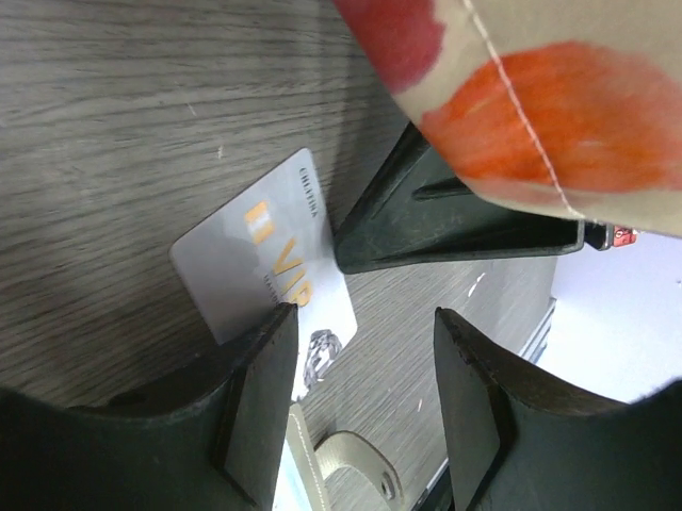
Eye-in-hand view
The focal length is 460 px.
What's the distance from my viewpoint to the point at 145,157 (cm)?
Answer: 10.2 cm
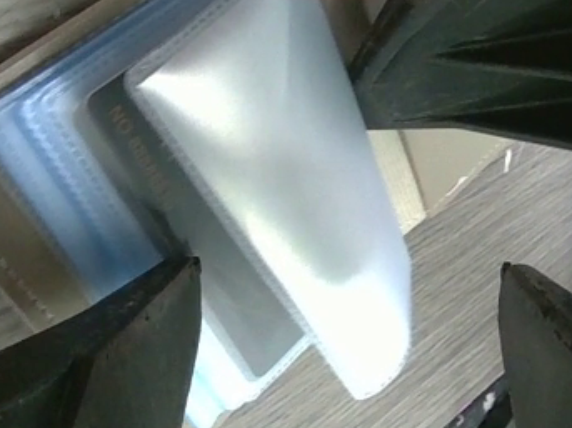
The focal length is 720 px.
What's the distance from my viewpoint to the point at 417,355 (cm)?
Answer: 24.4 cm
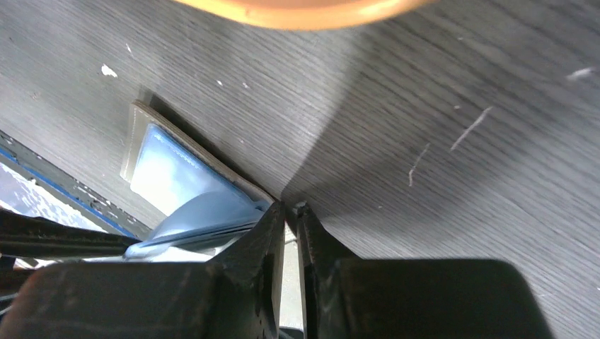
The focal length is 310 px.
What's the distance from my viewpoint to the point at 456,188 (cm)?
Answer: 9.9 cm
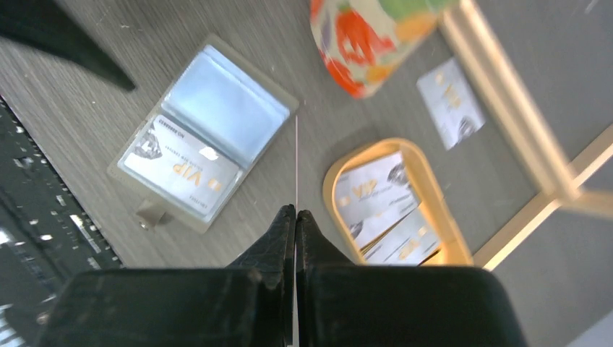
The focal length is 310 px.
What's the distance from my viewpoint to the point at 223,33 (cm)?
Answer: 28.8 cm
